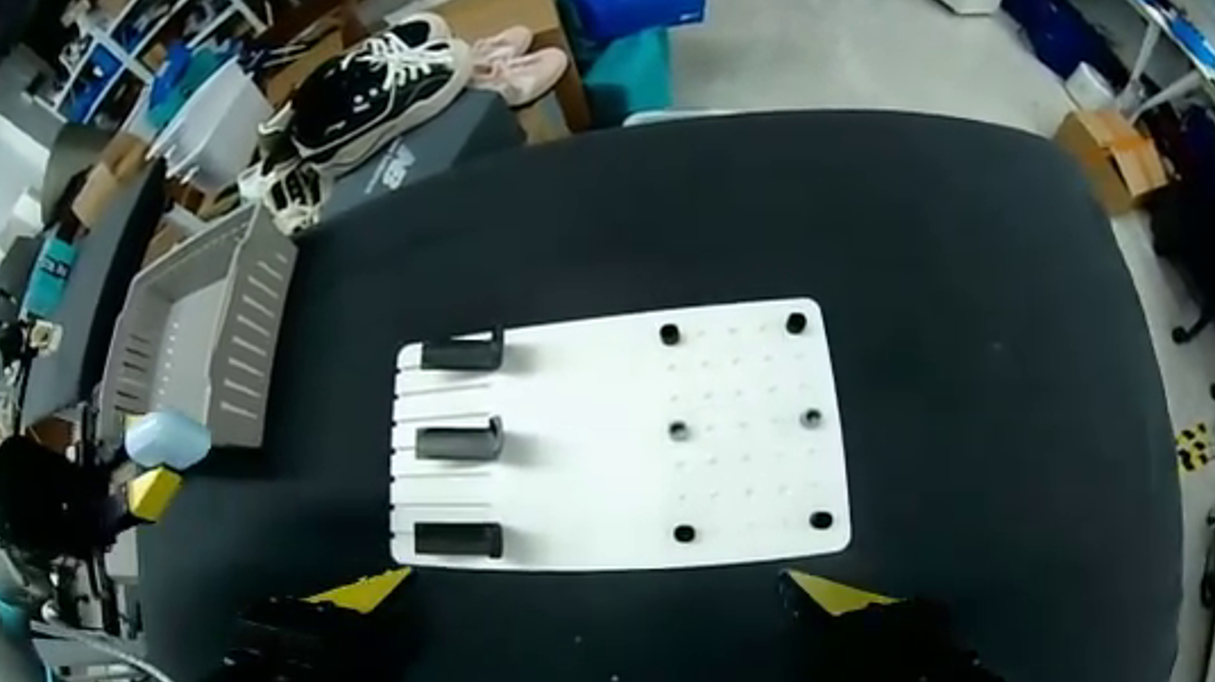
the board at (728, 490) is the destination; in depth from the camera, the basket at (196, 320) goes closer
The basket at (196, 320), as compared with the board at (728, 490), is found further to the left in the image.
The way the board at (728, 490) must go, vertically in the frame, to land at the basket at (196, 320) is up.
